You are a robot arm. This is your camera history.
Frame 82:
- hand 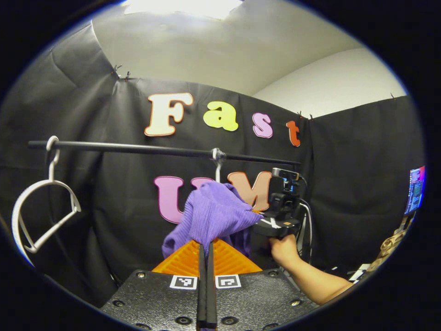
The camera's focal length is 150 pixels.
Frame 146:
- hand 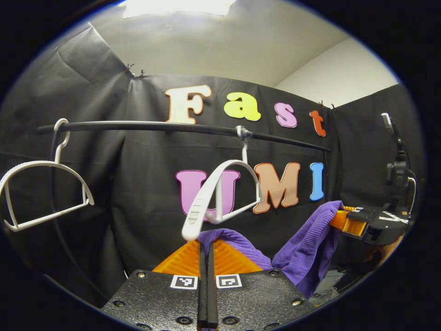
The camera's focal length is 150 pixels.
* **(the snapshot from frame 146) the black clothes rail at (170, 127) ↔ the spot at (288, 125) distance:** 33.7 in.
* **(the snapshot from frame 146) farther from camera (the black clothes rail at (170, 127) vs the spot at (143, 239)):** The spot at (143, 239).
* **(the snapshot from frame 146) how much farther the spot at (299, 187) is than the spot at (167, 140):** 4.6 in.
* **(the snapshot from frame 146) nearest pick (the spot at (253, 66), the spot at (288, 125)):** The spot at (288, 125).
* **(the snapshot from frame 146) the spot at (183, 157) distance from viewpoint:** 26.5 in.
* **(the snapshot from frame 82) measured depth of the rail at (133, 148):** 9.2 in.
